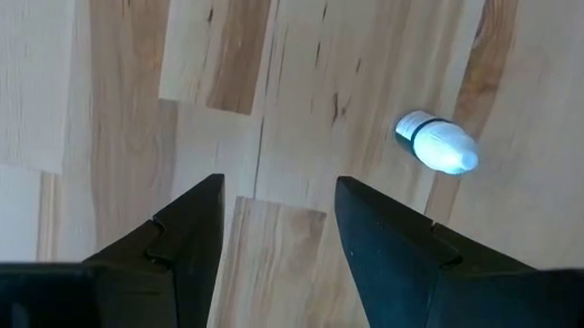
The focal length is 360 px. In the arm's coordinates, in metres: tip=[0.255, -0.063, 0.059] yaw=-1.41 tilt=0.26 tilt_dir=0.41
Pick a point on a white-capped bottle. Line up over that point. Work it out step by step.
White-capped bottle: at (436, 140)
Spot straight below the gripper: (284, 160)
Gap right in the picture ~ 0.054 m
Gap up in the picture ~ 0.015 m
Picture right, in the arm's axes = (cos(yaw), sin(yaw)) = (cos(-1.41), sin(-1.41)) = (0.160, -0.987)
Picture up, in the arm's axes = (-sin(yaw), cos(yaw)) = (0.987, 0.160)
Move = gap right * picture right + gap up * picture up = 0.054 * (0.160, -0.987) + 0.015 * (0.987, 0.160) = (0.023, -0.051) m
Goal = tip + move = (0.255, -0.063) + (0.023, -0.051) = (0.278, -0.114) m
Distance to move = sqrt(0.023**2 + (-0.051)**2) = 0.056 m
Lined up before the move (within 0.02 m)? 0.056 >= 0.02, so no
